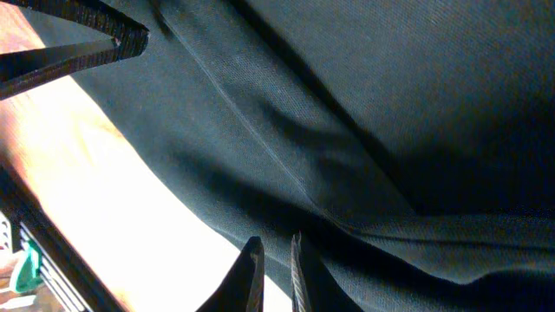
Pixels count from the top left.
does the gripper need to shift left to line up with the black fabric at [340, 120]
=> No
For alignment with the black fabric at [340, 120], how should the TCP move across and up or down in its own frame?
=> Right 0.027 m and up 0.036 m
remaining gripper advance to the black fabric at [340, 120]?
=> 0.039 m
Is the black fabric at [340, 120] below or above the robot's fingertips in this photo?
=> Above
